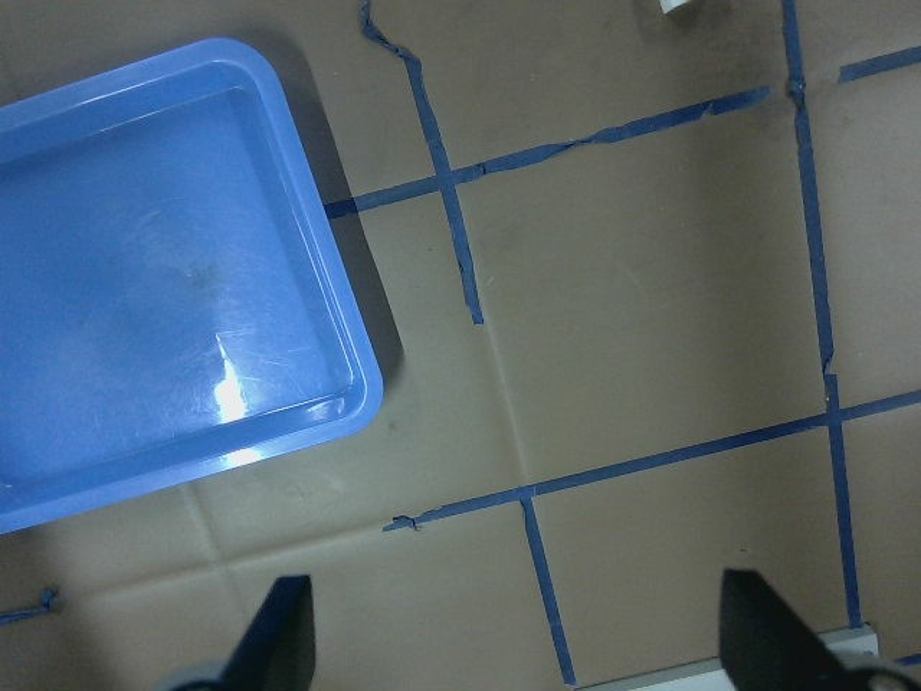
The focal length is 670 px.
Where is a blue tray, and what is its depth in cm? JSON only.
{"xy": [183, 339], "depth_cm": 47.4}
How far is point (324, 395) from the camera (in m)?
0.487
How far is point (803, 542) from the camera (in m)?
0.527
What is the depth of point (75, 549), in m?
0.522
